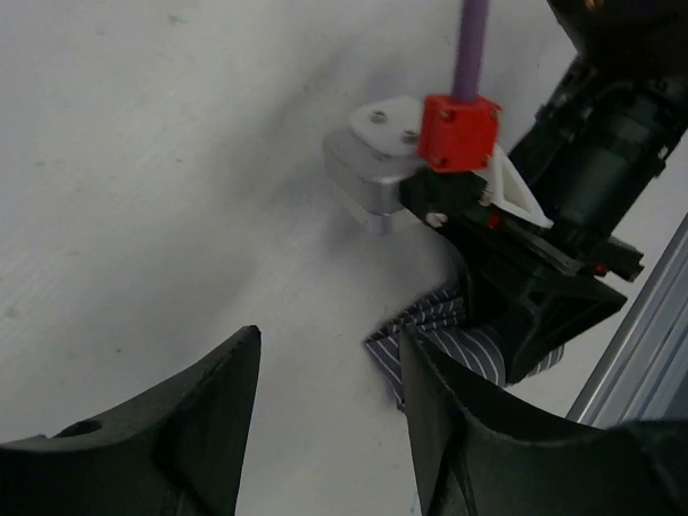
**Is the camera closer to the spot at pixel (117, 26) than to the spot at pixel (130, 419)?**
No.

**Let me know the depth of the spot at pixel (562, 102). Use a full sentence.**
Looking through the camera, the spot at pixel (562, 102) is about 0.186 m away.

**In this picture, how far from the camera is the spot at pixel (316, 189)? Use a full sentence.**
In this image, the depth of the spot at pixel (316, 189) is roughly 0.248 m.

